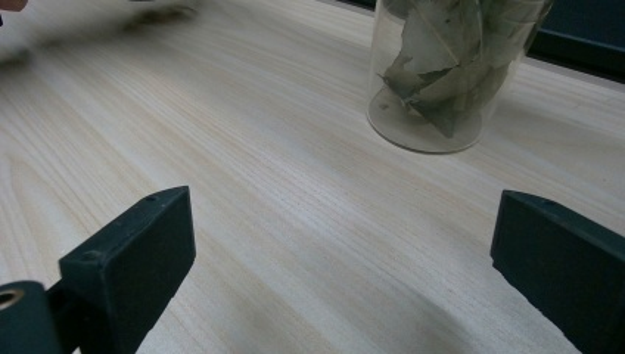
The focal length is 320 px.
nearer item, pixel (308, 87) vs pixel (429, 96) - Pixel (429, 96).
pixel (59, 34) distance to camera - 25.9 cm.
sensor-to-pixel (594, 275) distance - 6.3 cm.
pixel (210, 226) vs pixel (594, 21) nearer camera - Pixel (210, 226).
